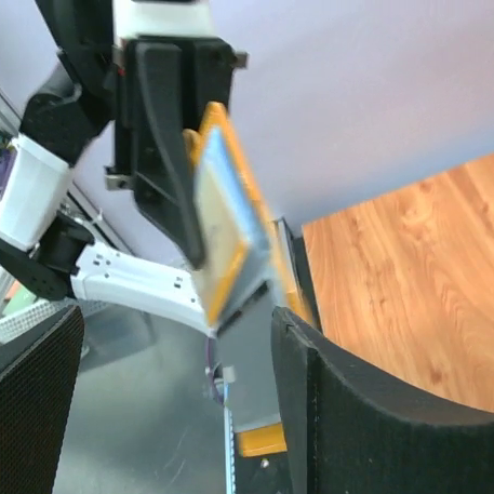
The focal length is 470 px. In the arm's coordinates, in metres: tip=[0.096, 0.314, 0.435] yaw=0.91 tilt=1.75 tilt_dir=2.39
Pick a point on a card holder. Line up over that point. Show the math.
Card holder: pixel (228, 211)
Spot straight below the gripper: below the picture
Error right in the picture ≈ 0.015 m
Error up in the picture ≈ 0.075 m
Picture right, in the arm's axes = (cos(yaw), sin(yaw)) = (cos(0.91), sin(0.91)) = (0.614, 0.790)
Picture up, in the arm's axes = (-sin(yaw), cos(yaw)) = (-0.790, 0.614)
Move = error right × picture right + error up × picture up = 0.015 × (0.614, 0.790) + 0.075 × (-0.790, 0.614) = (-0.050, 0.058) m
Goal = tip + move = (0.096, 0.314) + (-0.050, 0.058) = (0.046, 0.372) m
Distance to move = √((-0.050)² + 0.058²) = 0.077 m
Lined up to begin with (within 0.02 m)? 0.077 ≥ 0.02, so no
